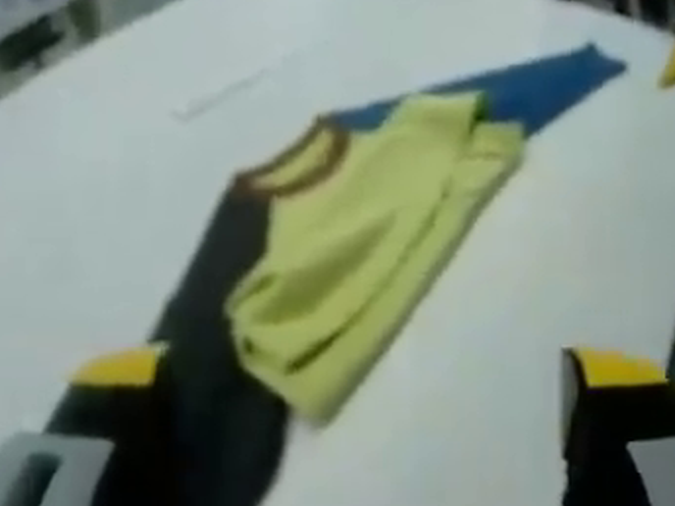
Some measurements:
[request] How far away from the viewer does pixel column 252, row 434 sit?
[reply] 24.6 cm
[request] How far away from the viewer does pixel column 497, row 169 sit?
[reply] 36.1 cm
[request] How far away from the viewer does pixel column 371, row 399 sit?
[reply] 25.5 cm
[request] How far away from the viewer does pixel column 138, row 303 sit?
[reply] 32.2 cm
[request] How far away from the viewer does pixel column 573, row 344 sit?
[reply] 25.3 cm
[request] How far away from the viewer does pixel column 205, row 297 sit?
[reply] 31.6 cm
